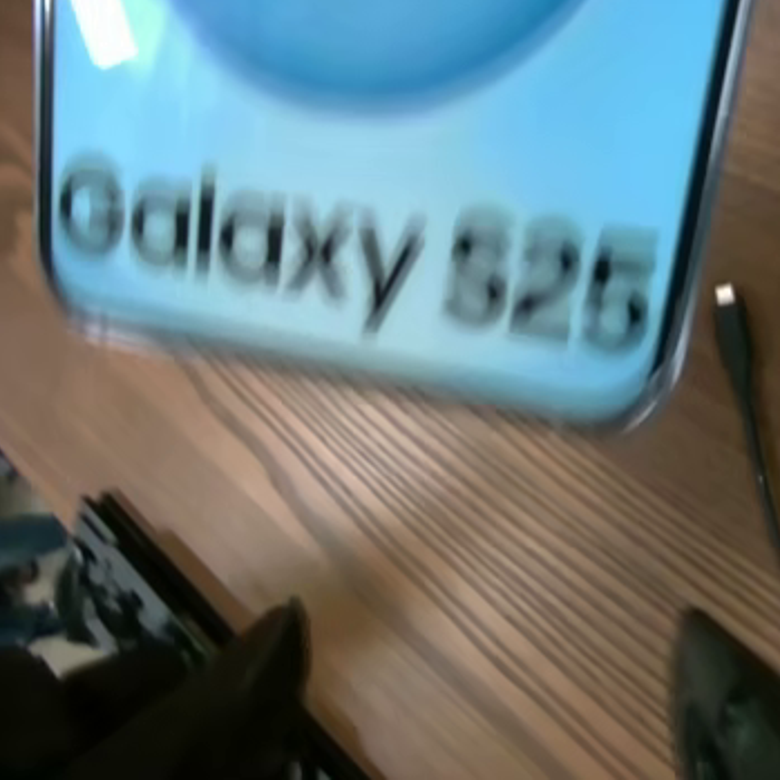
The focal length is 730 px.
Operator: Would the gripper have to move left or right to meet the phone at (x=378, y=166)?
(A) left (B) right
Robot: A
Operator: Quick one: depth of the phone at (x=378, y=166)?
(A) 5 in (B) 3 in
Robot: B
